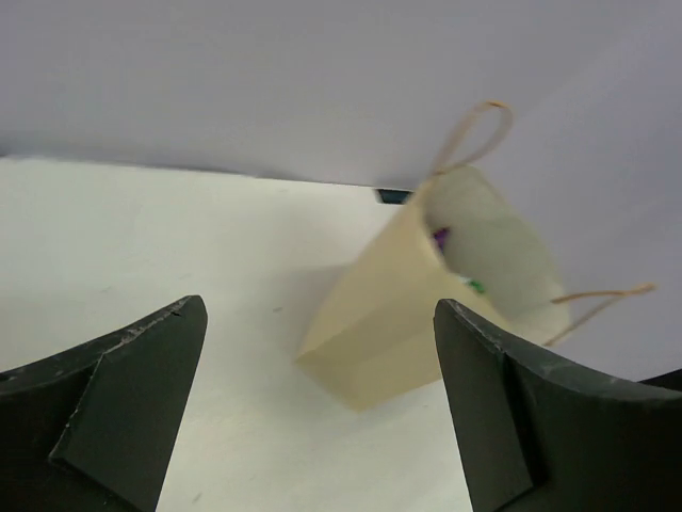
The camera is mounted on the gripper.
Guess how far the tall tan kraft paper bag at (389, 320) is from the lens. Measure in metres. Its depth is about 0.443 metres.
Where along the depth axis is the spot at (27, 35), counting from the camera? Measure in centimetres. The camera is 37.4 centimetres from the spot at (27, 35).
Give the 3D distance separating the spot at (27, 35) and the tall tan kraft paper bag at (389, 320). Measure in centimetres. Just about 43.4 centimetres.
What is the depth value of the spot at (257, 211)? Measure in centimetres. That's 62.1 centimetres.
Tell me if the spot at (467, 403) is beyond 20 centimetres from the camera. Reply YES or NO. NO
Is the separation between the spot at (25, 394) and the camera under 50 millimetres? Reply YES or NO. NO
